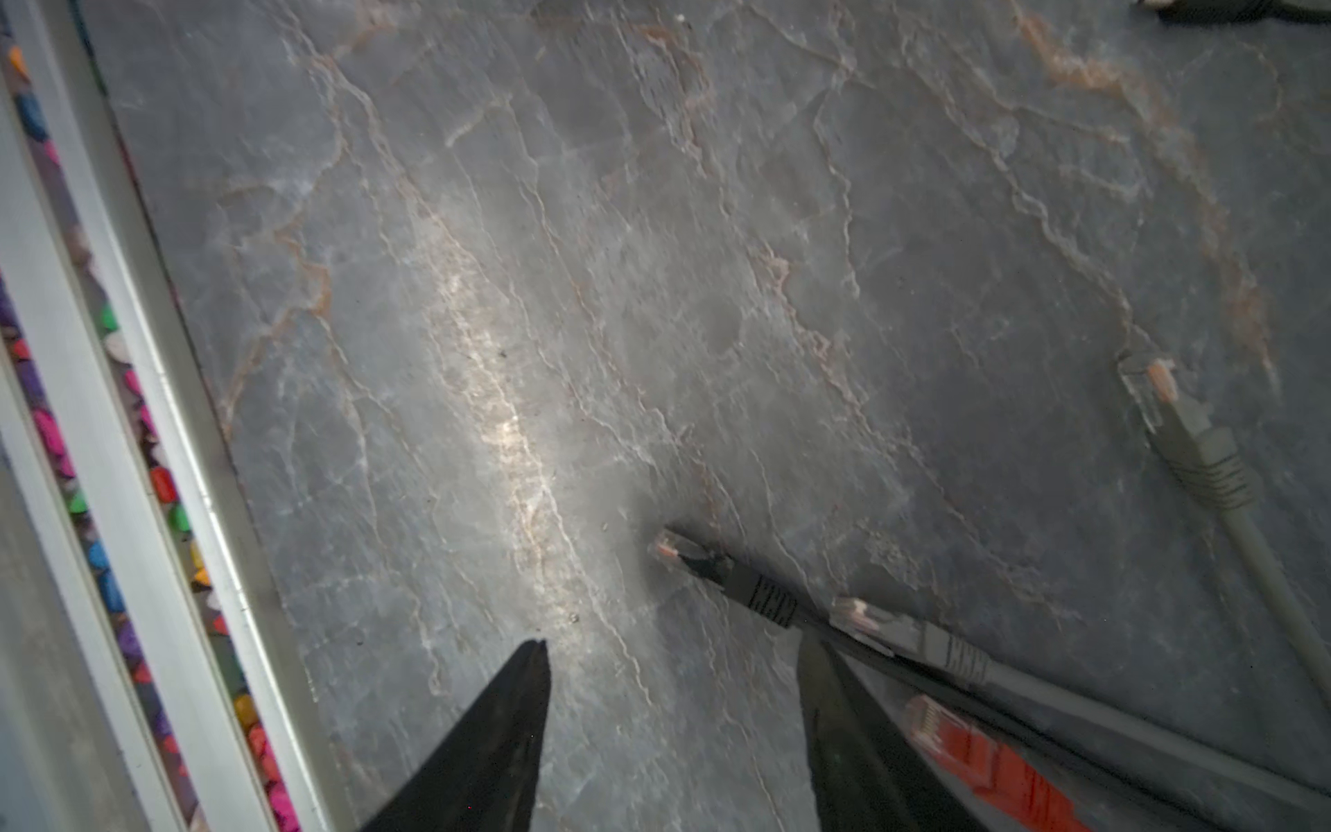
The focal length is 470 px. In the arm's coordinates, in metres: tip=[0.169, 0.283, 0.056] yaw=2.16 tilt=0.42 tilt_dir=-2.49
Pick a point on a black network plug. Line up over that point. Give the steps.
Black network plug: at (703, 561)
Spot straight below the gripper: (671, 571)
Gap right in the picture ≈ 0.009 m
Gap up in the picture ≈ 0.007 m
Picture right, in the arm's axes = (cos(yaw), sin(yaw)) = (cos(2.16), sin(2.16)) = (-0.556, 0.831)
Picture up, in the arm's axes = (-sin(yaw), cos(yaw)) = (-0.831, -0.556)
Move = gap right · picture right + gap up · picture up = 0.009 · (-0.556, 0.831) + 0.007 · (-0.831, -0.556) = (-0.011, 0.004) m
New position = tip + move = (0.169, 0.283) + (-0.011, 0.004) = (0.158, 0.287) m
Distance to move = √((-0.011)² + 0.004²) = 0.012 m
Lined up before moving (within 0.02 m)? 0.012 < 0.02, so yes
